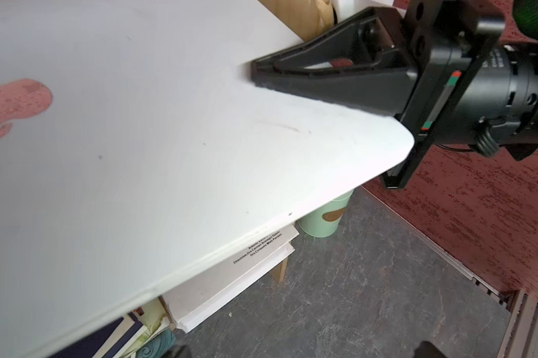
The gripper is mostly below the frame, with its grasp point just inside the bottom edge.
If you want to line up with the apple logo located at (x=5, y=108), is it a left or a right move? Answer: left
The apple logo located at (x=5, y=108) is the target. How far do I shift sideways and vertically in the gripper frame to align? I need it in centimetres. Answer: 13.7 cm left, then 7.3 cm up
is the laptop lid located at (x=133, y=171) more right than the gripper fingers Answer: no
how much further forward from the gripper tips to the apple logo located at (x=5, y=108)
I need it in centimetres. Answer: around 6.5 cm
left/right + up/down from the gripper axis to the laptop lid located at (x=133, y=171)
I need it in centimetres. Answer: 7.3 cm left, then 5.1 cm up
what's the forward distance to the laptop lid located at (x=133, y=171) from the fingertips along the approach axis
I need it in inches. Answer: around 1.8 in
